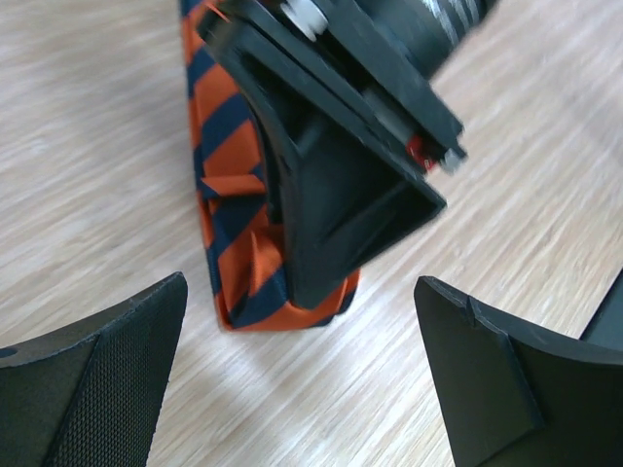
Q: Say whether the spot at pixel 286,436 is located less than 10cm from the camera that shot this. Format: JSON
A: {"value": false}
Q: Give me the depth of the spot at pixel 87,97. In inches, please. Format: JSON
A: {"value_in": 8.8}
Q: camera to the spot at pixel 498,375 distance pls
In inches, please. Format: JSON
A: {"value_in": 3.4}
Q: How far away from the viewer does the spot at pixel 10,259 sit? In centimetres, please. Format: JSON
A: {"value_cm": 18.6}
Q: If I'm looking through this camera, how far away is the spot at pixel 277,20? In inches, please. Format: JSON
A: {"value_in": 3.8}
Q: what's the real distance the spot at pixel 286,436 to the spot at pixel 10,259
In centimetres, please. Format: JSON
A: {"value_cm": 16.5}
